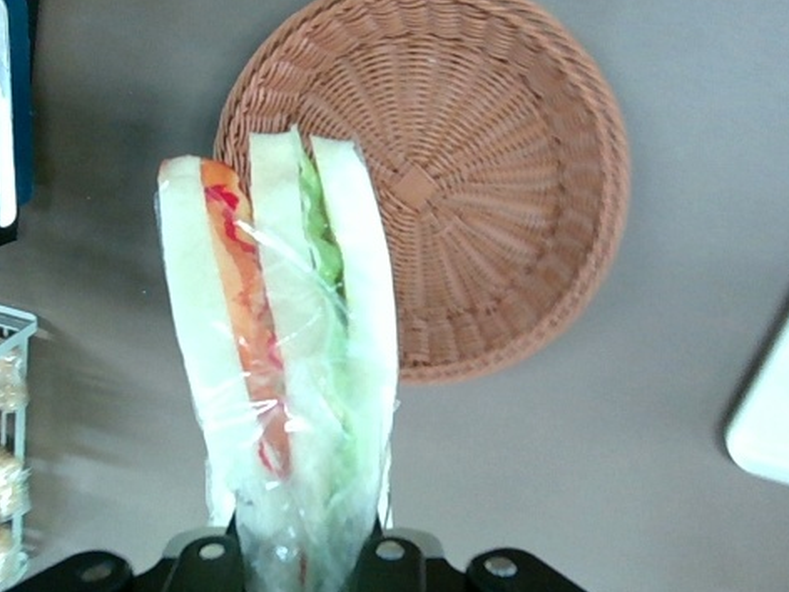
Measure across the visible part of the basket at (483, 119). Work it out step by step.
Actual size ≈ 28.1 cm
Edge pixels: (315, 2), (577, 315)
Size in the image = √((577 - 315)² + (315 - 2)²) = 408 px
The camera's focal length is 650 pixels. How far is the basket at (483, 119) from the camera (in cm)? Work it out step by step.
Depth = focal length × actual size / size in the image = 650 × 28.1 / 408 = 44.8 cm
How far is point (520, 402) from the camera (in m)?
0.562
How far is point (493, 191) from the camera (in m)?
0.485
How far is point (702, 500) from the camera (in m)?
0.570
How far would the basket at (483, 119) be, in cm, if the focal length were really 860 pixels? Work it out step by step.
Depth = focal length × actual size / size in the image = 860 × 28.1 / 408 = 59.2 cm
